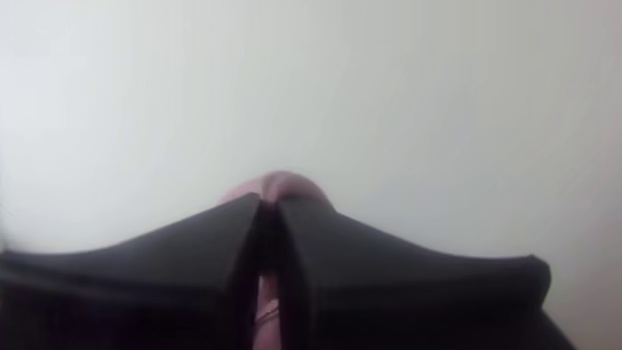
For the surface at (574, 96) and the surface at (191, 112), which is farther from the camera? Return JSON. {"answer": "surface at (191, 112)"}
Who's closer to the camera, the surface at (221, 58) or the surface at (505, 150)? Return JSON. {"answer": "surface at (505, 150)"}
Estimate how far from the lens the surface at (525, 174) is. Measure in cm. Return JSON. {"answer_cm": 46.0}
Find the depth of the surface at (416, 195). Measure in cm. Return JSON. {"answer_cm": 51.3}
What's the camera's distance to the surface at (268, 9), in cm? Return JSON. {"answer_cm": 48.6}
